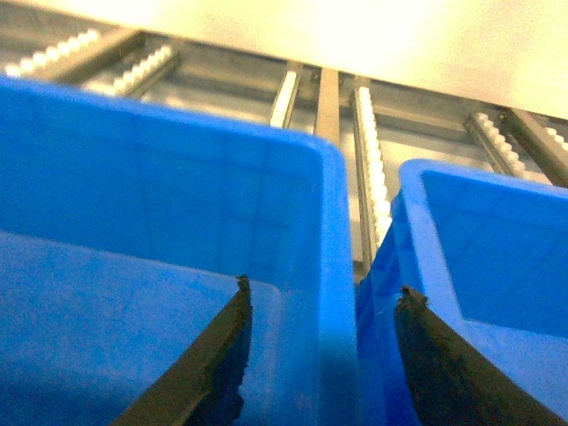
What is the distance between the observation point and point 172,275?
33.5cm

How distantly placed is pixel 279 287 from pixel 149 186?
0.463 feet

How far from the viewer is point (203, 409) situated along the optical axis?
0.209 ft

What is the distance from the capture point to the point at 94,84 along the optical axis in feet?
2.368

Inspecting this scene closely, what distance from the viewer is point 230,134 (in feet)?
0.786

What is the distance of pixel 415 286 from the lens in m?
0.175

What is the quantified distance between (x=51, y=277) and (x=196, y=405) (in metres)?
0.328

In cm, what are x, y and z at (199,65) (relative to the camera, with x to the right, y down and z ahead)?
(-20.9, -36.8, 89.6)

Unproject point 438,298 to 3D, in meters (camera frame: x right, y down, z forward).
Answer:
(0.071, 0.039, 0.162)

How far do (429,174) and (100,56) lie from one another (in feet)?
2.412

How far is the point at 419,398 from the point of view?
8.4 cm

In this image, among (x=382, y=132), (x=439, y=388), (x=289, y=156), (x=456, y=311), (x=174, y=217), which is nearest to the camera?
(x=439, y=388)

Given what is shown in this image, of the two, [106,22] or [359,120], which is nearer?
[359,120]

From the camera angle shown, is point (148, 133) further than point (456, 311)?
Yes

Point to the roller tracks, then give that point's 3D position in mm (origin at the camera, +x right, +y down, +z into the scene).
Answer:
[372,167], at (151, -78, 612)

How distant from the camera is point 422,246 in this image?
0.189 metres

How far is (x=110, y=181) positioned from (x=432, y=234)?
0.240 m

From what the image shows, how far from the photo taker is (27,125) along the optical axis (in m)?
0.256
